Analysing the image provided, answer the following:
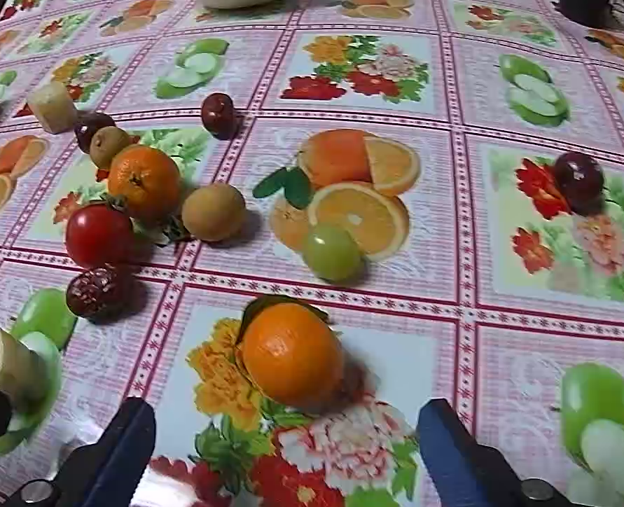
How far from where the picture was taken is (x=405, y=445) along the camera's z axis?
0.134 m

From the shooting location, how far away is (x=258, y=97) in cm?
26.4

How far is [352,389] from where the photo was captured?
14.8 centimetres

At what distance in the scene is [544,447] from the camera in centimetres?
12.7

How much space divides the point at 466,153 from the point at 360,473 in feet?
0.561

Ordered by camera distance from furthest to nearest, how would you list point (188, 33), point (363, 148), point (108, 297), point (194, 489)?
point (188, 33) > point (363, 148) > point (108, 297) > point (194, 489)

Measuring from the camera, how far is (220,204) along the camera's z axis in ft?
0.595

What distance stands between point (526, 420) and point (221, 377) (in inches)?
4.53

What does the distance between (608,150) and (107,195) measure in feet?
0.927

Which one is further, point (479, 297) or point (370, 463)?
point (479, 297)

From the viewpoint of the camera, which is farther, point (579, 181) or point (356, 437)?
point (579, 181)

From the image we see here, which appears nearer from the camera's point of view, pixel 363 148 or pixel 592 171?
pixel 592 171

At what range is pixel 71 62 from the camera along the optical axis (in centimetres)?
33.9

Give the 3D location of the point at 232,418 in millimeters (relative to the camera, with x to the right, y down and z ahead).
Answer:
(-28, 58, 144)

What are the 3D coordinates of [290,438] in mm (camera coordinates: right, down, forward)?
(-7, 63, 138)

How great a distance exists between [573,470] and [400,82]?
241 millimetres

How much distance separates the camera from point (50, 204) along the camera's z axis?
0.223 meters

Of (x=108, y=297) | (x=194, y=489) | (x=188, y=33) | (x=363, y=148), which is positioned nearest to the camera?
(x=194, y=489)

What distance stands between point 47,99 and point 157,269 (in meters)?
0.175

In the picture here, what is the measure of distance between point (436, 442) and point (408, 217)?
119mm

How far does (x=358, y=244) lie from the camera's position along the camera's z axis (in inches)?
6.82

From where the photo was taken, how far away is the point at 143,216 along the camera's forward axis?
19.1cm

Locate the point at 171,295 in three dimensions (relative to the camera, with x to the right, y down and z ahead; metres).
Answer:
(-0.060, 0.017, 0.178)
